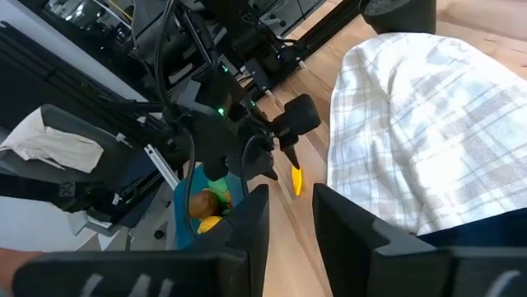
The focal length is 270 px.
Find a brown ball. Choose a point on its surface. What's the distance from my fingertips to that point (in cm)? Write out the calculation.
Where the fingertips would meet: at (294, 194), depth ≈ 10.9 cm
Brown ball: at (203, 205), depth ≈ 47.6 cm
Ahead = object depth - fingertip depth = 47.6 - 10.9 = 36.7 cm
Right of the fingertips ≈ -12.6 cm
Down from the fingertips ≈ 8.4 cm
Total distance = √(ahead² + right² + down²) = √(36.7² + (-12.6)² + 8.4²) = 39.7 cm
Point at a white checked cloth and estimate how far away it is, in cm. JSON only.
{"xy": [426, 155], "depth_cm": 33.0}
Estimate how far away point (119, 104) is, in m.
0.602
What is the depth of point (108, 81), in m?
3.102
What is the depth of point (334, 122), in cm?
47.6
